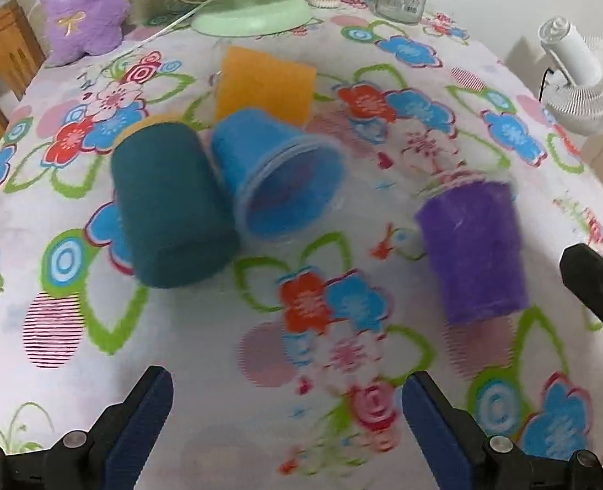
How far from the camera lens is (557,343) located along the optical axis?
19.2cm

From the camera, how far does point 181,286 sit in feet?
0.661

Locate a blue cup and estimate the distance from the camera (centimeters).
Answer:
(282, 182), 23.6 centimeters

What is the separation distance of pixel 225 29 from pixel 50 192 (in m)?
0.299

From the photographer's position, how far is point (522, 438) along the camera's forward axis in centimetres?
15.9

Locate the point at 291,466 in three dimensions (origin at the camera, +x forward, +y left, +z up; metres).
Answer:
(0.154, 0.004, -0.118)

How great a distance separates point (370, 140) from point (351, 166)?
0.038m

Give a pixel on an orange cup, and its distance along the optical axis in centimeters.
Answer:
[265, 85], 23.3 centimeters

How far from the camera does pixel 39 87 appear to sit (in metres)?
0.343

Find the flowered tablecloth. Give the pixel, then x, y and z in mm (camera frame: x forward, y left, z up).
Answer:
[337,457], at (157, -21, -115)

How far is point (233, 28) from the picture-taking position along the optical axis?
37.4 centimetres

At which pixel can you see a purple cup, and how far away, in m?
(475, 253), 0.164 m

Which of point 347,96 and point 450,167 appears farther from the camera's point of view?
point 347,96

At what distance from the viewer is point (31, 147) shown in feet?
0.909

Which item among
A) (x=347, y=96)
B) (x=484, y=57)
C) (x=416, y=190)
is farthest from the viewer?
(x=484, y=57)

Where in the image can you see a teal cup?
(166, 209)

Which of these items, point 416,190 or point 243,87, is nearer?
point 243,87

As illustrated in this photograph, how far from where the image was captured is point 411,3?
392 mm

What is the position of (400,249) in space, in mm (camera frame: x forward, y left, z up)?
(224, -67, -2)

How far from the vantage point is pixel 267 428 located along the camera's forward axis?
164mm

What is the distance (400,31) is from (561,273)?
1.466 ft

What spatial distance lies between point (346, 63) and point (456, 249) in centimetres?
27.4
